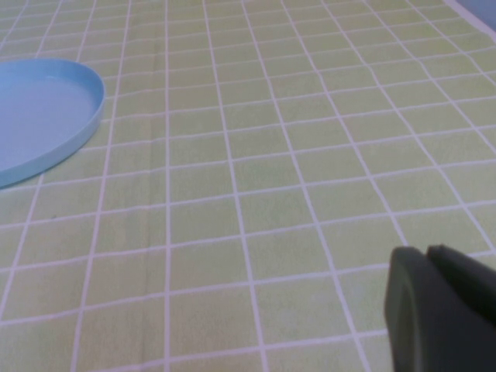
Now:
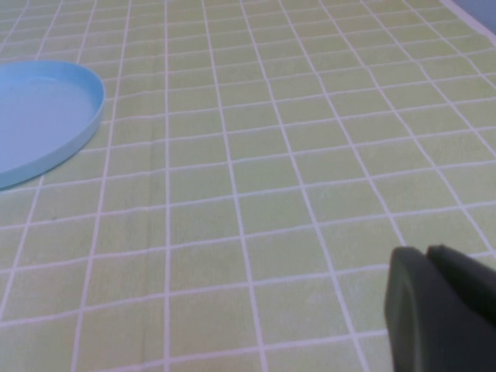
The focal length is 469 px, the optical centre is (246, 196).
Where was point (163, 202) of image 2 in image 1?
[164, 201]
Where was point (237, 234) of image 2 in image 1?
[238, 233]
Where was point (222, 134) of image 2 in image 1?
[222, 132]
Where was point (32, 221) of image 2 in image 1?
[31, 219]
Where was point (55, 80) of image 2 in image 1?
[55, 79]
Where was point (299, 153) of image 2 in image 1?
[300, 152]
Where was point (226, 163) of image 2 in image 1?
[227, 161]
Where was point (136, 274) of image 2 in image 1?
[136, 273]
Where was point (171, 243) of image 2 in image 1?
[171, 242]
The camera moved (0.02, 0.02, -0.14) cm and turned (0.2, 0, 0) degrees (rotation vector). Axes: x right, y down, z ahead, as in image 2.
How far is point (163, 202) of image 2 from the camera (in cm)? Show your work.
Match in image 1: (164, 201)
Lens distortion: small
With the camera's turn undone = (164, 201) rotated by (-0.2, 0, 0) degrees = (164, 203)
Parallax in x = 164 - 163 = 1 px, too small to triangulate
Estimated depth ≈ 34.0 cm
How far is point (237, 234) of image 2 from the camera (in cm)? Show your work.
Match in image 1: (238, 233)
Lens distortion: small
With the camera's turn undone = (238, 233) rotated by (-0.2, 0, 0) degrees = (238, 235)
Parallax in x = 238 - 237 = 1 px, too small to triangulate
Estimated depth ≈ 31.2 cm
